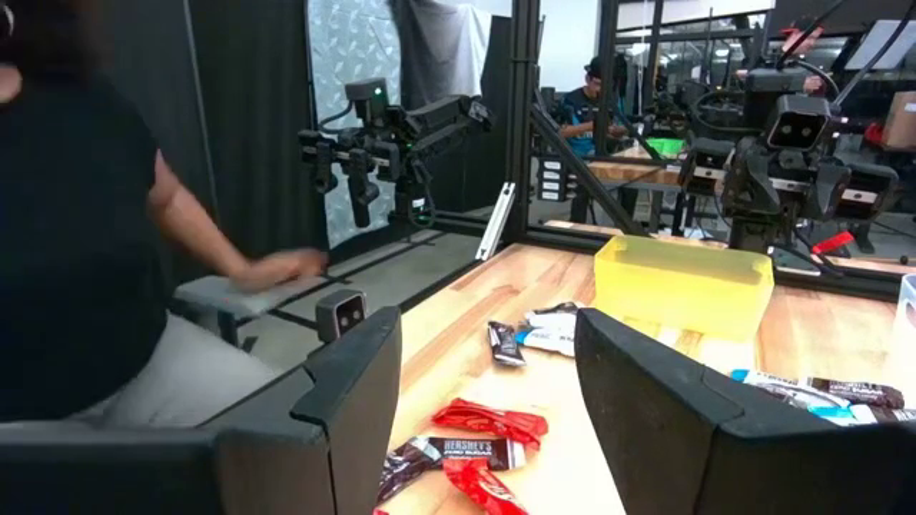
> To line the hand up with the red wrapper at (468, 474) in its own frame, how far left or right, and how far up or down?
left: 2 millimeters, then down: 184 millimeters
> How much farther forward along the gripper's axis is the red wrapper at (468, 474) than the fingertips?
about 137 millimeters
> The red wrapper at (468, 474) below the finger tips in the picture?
yes
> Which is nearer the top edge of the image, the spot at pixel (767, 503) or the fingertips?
the fingertips
